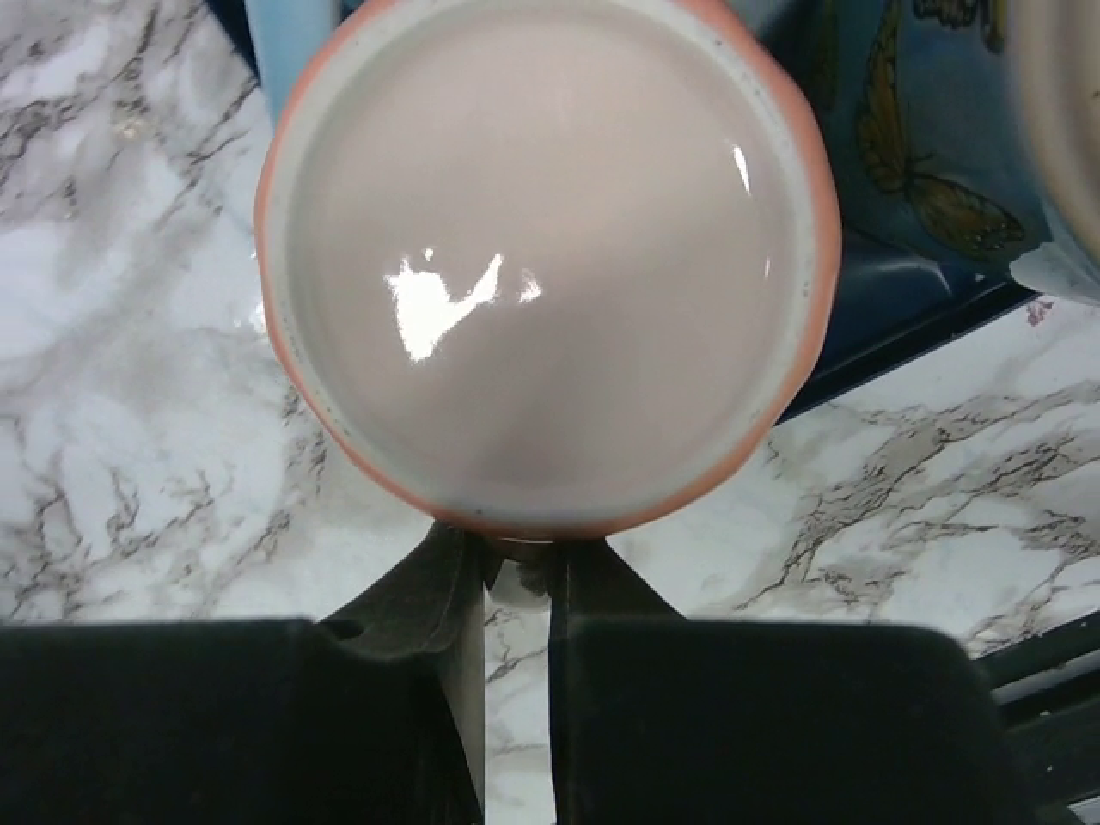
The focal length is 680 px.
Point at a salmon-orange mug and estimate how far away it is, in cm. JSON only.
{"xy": [542, 258], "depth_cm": 8.1}
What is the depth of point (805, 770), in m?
0.030
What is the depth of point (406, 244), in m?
0.083
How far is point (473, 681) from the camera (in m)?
0.097
